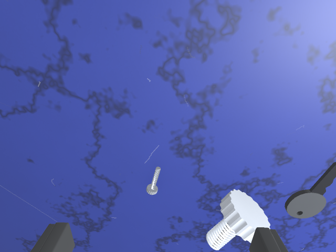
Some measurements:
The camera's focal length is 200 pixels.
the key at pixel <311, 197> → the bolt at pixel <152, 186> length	102 mm
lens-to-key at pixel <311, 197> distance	127 mm
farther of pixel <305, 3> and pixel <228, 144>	pixel <228, 144>
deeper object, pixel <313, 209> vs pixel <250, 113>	pixel <313, 209>
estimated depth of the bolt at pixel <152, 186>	123 mm
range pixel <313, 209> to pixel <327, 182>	24 mm
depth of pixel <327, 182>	121 mm
